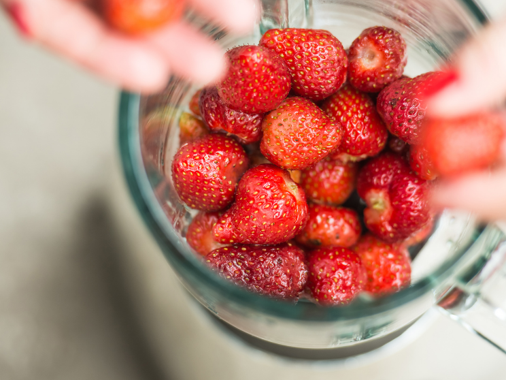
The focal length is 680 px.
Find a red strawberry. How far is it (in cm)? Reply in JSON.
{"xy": [263, 268], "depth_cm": 23.3}
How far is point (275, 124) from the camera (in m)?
0.239
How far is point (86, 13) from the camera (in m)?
0.189
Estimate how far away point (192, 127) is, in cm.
26.0
